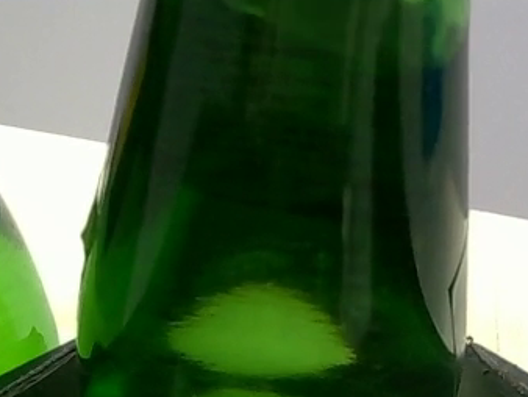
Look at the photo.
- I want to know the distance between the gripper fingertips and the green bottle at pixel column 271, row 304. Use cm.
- 6.5 centimeters
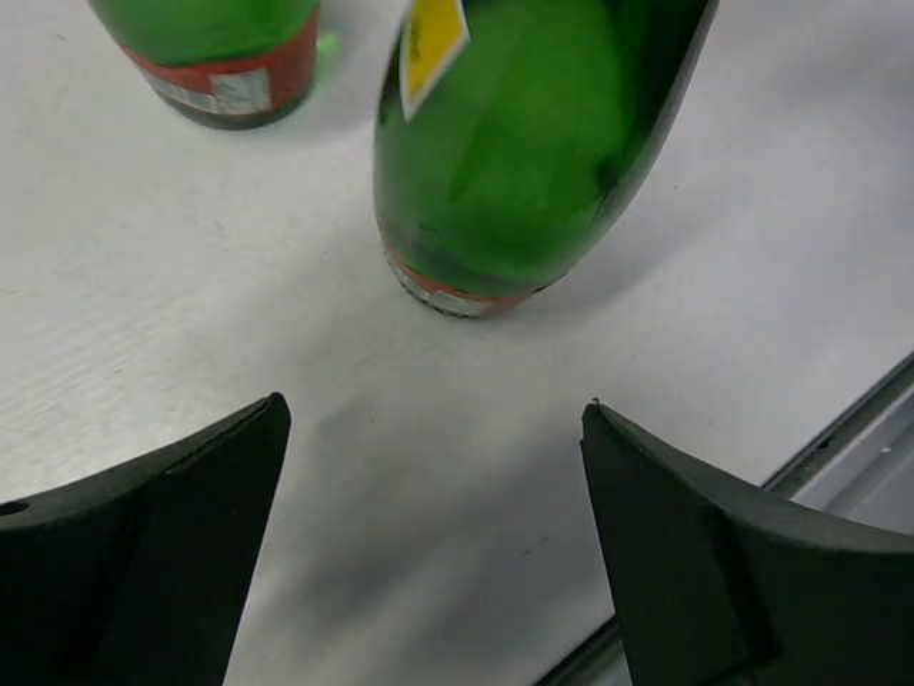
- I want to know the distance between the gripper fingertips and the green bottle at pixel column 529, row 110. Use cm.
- 8.0 centimeters
